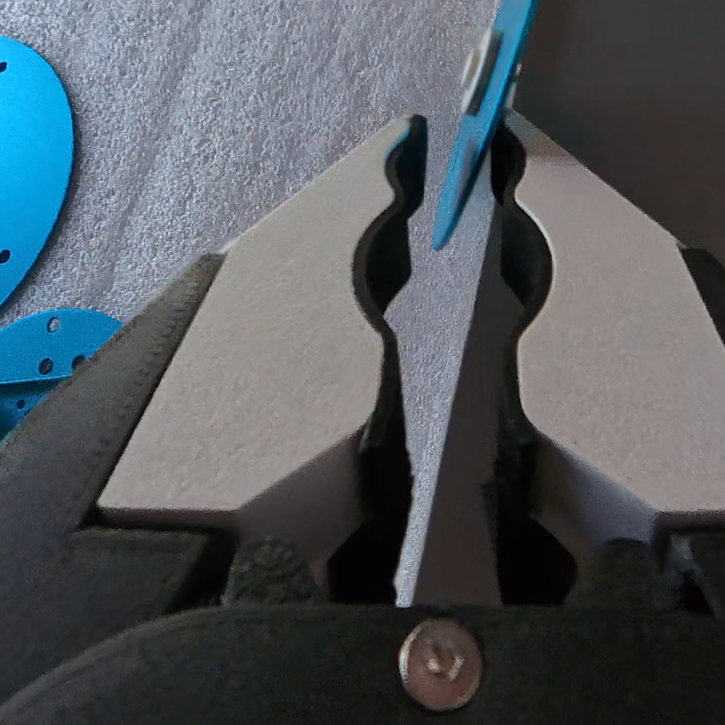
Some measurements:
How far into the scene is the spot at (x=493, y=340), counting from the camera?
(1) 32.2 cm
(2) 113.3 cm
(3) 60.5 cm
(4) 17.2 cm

4

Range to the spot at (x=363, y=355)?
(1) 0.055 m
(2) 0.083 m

2

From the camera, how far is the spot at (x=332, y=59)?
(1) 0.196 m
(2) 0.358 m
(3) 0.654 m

1

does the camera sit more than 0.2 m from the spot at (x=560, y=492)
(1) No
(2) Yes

1

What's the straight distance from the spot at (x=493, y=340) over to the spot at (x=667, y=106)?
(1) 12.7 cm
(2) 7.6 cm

2

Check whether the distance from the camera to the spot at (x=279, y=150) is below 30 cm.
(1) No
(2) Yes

2

